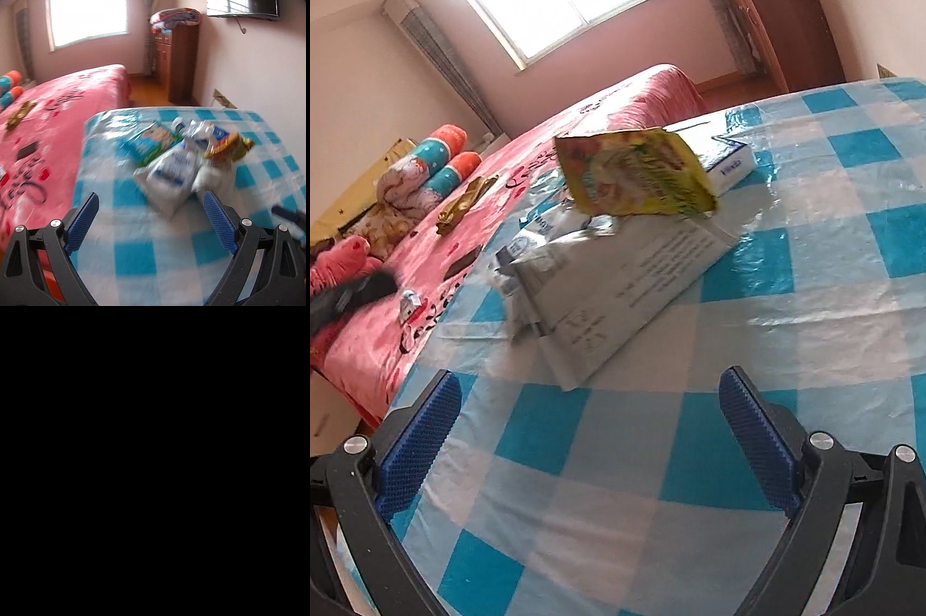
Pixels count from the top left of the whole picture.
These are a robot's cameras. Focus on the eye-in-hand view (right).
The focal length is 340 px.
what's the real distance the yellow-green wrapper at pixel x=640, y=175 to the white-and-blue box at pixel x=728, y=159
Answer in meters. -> 0.097 meters
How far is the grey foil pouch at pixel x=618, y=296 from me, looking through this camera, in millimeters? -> 192 millimeters
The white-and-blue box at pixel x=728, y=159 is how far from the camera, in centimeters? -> 23.5 centimeters
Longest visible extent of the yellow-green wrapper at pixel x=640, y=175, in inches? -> 3.2 inches
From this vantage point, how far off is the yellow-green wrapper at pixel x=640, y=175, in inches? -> 7.4 inches
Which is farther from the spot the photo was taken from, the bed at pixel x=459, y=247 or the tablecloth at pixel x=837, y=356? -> the bed
